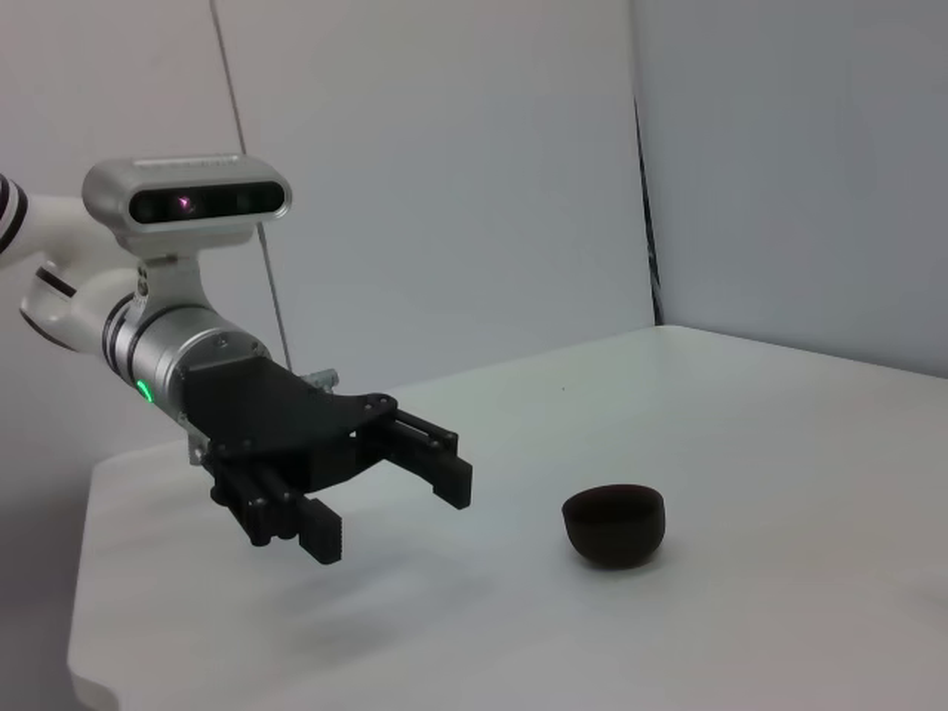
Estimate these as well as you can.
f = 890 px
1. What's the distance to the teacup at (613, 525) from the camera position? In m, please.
0.445 m
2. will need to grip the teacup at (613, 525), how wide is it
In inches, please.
1.9 in
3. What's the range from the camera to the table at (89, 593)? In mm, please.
526 mm
